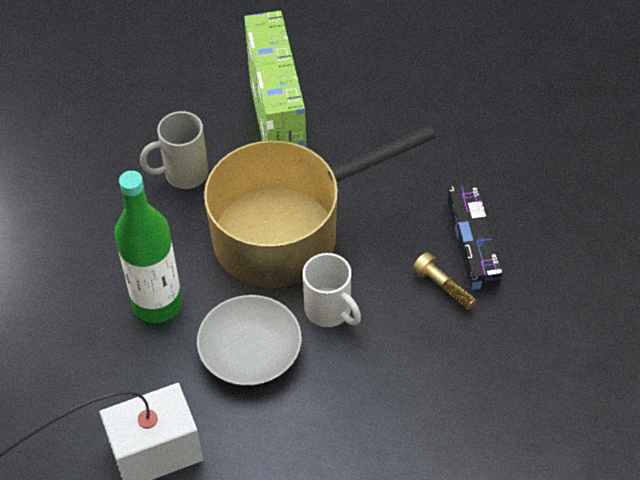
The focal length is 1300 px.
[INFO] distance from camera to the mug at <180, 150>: 2.03 metres
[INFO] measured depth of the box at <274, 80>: 2.02 metres
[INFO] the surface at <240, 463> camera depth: 1.82 metres
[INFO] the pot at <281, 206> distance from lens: 2.08 metres
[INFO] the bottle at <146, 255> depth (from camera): 1.81 metres
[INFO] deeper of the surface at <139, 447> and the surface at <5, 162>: the surface at <5, 162>
